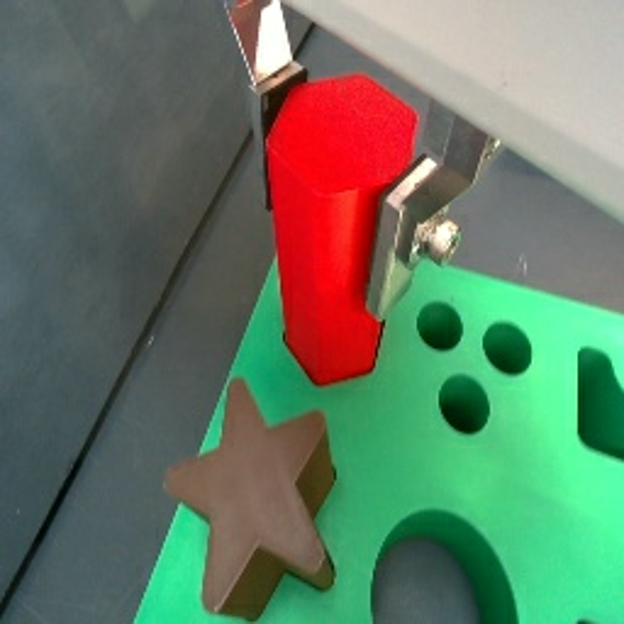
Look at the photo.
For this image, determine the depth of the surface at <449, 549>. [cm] Around 18.7cm.
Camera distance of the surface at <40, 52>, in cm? Somewhere near 24.2cm.
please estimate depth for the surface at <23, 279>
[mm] 224mm, roughly.
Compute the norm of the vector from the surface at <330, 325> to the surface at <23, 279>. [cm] Best guess: 19.2cm.
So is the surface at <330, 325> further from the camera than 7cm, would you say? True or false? true
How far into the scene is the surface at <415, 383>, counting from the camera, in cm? Roughly 17.8cm.
